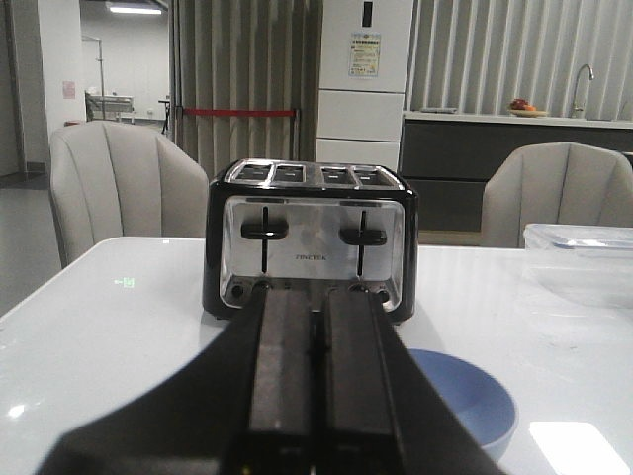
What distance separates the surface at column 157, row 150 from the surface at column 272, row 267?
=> Straight line: 47.5 inches.
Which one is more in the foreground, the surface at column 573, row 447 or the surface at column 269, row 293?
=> The surface at column 269, row 293 is closest.
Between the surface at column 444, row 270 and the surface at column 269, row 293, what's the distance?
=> 29.5 inches or so.
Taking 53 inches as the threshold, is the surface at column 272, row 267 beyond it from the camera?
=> No.
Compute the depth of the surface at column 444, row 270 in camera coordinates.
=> Maybe 32.5 inches.
